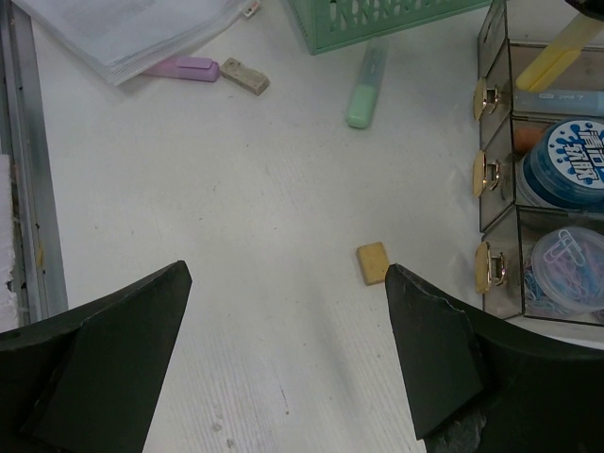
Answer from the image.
> Always grabbing the rightmost remaining item in view, which of the tan eraser located at <374, 262> or the beige eraser located at <245, 77> gets picked second?
The beige eraser.
> Quick one: tapping the lilac marker located at <184, 68> to move it nearer the green marker located at <366, 87>. left or right side, as seen in the image?
Left.
> The arm nudges the green marker located at <366, 87> directly toward the beige eraser located at <245, 77>. In which image direction does the green marker located at <366, 87> move, right or left?
Left.
> With pixel x increasing to the right, is the image centre's x minus the lilac marker located at <184, 68>'s x-coordinate positive or negative?
Positive.
> If a tool sits on the left side of the tan eraser located at <374, 262> in the camera's view and pushes it sideways, will the tan eraser located at <374, 262> move away from the gripper?
Yes.
